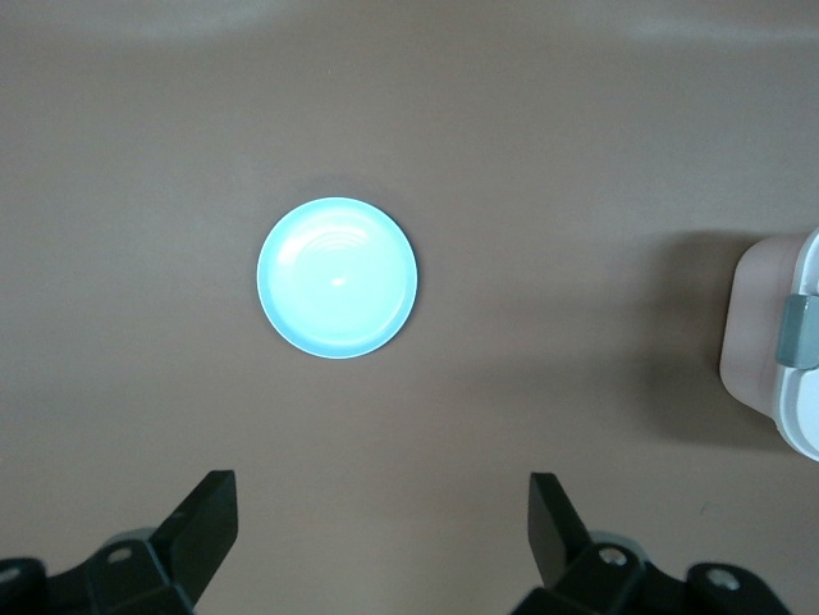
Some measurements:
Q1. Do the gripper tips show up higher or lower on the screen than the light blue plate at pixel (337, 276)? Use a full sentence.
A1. In the frame, the gripper tips appear lower than the light blue plate at pixel (337, 276).

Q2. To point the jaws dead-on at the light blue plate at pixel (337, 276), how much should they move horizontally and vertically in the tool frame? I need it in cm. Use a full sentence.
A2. In the tool frame, pointing the fingers straight at the light blue plate at pixel (337, 276) calls for a shift of 8.0cm left and 6.8cm up.

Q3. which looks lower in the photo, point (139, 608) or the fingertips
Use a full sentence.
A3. Point (139, 608) is lower in the photo.

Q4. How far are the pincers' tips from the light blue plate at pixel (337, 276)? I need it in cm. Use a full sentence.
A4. The gap between the jaw tips and the light blue plate is about 44.0cm.

